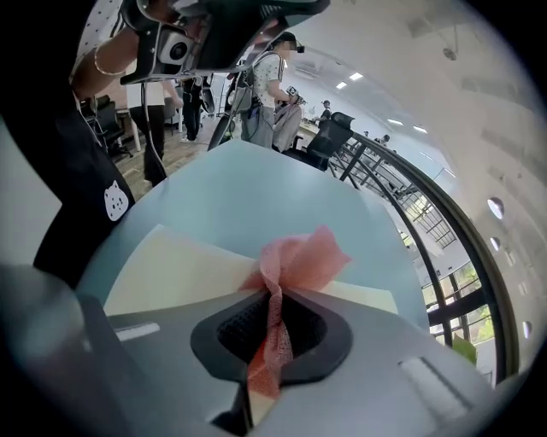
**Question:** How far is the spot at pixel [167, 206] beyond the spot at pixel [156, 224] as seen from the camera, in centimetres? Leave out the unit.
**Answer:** 2.8

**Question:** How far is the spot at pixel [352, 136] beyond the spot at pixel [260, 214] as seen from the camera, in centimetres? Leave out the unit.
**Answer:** 96.4

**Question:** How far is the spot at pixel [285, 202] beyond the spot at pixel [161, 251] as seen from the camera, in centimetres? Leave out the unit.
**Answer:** 15.7

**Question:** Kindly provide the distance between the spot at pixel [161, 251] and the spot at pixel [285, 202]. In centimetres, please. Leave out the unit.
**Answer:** 26.1

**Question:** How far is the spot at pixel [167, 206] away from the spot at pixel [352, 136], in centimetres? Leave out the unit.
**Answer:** 181.1

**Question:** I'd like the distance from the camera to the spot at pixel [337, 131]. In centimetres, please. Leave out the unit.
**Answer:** 129.4

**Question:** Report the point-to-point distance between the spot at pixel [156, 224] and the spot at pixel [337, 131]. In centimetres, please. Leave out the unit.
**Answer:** 184.6

